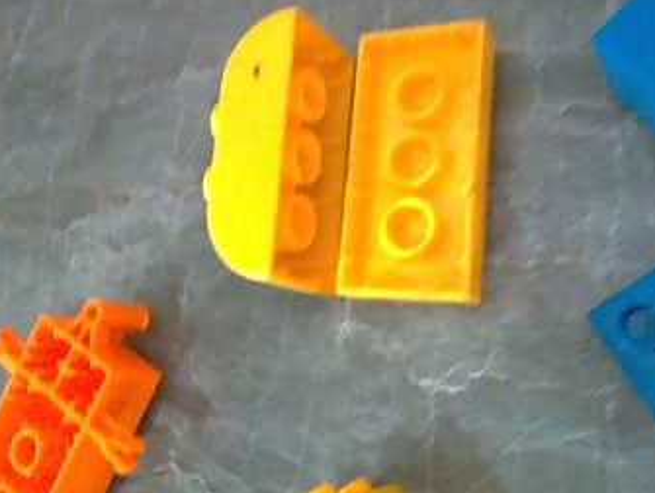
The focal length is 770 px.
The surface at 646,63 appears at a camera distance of 13.5cm.
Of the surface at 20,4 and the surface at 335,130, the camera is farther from the surface at 20,4.
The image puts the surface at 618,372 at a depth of 15.7cm.
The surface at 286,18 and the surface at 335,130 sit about 3.0cm from each other.
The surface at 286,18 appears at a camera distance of 17.6cm.
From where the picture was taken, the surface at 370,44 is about 18.5cm away.
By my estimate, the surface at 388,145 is 18.0cm from the camera.
